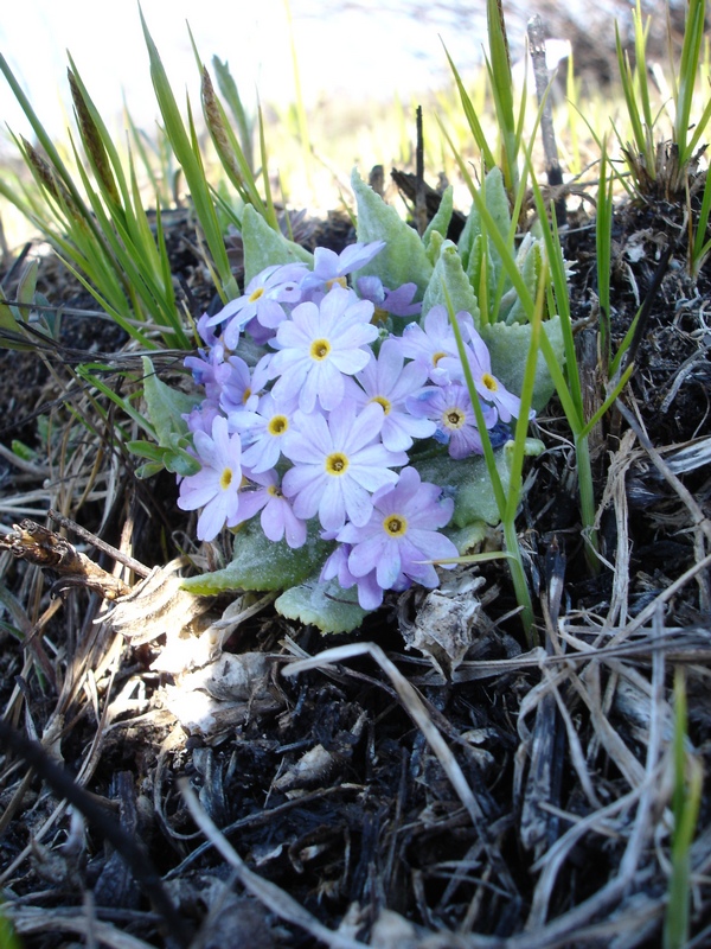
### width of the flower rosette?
0.069 metres

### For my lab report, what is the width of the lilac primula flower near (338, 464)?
0.021 metres

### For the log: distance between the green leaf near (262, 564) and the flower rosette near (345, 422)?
0.029 metres

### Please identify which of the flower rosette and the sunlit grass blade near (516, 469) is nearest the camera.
the sunlit grass blade

